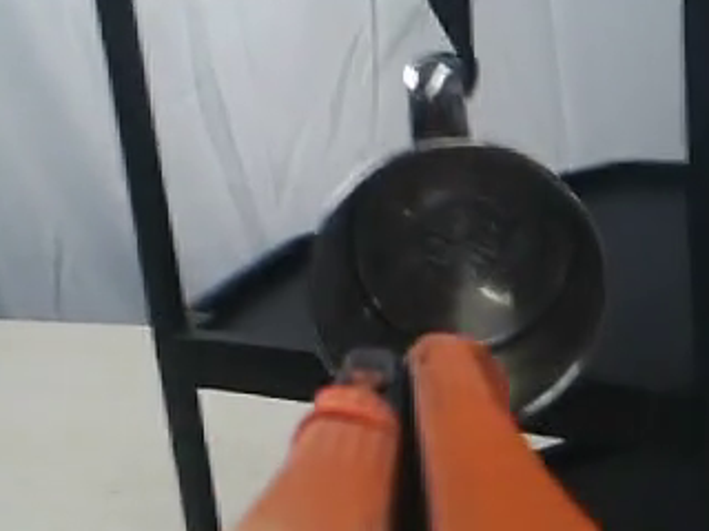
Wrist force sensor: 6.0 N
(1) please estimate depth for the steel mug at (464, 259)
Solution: About 333mm.
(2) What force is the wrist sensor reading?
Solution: The wrist force sensor reads 6.0 N.
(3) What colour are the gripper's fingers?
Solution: The gripper's fingers are orange.
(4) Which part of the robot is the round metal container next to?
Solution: The round metal container is next to the tips of the gripper's fingers.
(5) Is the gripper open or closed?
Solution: Closed or nearly closed
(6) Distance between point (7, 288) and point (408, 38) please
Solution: Approximately 509mm.
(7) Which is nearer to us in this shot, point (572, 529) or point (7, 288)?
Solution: Point (572, 529), I think.
